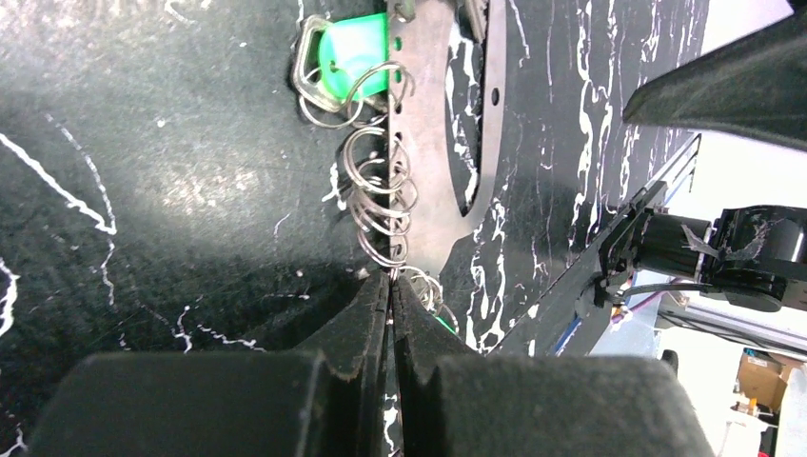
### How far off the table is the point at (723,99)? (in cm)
9.1

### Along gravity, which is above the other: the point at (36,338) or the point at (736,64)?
point at (736,64)

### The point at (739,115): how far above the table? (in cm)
9.4

